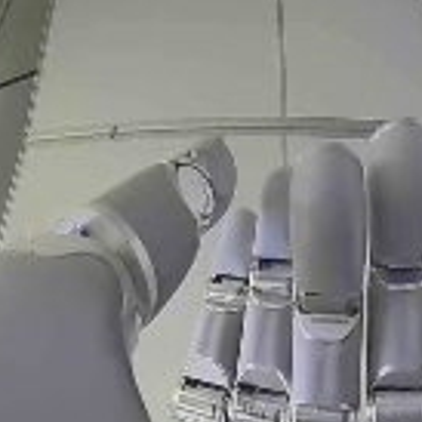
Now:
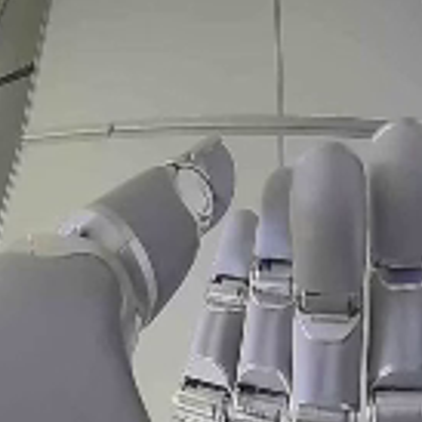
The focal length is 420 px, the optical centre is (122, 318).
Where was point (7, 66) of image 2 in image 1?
[10, 68]
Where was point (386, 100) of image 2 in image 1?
[387, 100]
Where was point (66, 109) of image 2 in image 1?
[69, 111]
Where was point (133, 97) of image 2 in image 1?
[136, 98]
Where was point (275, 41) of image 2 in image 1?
[278, 42]
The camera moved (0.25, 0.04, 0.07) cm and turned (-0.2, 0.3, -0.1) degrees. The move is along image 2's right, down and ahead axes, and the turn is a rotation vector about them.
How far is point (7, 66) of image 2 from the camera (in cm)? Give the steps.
Same point in image 1: (10, 68)
Lens distortion: too large to triangulate
Depth by eye ≈ 144.1 cm
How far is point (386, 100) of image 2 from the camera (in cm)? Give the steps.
Same point in image 1: (387, 100)
Lens distortion: too large to triangulate
Depth by eye ≈ 82.7 cm
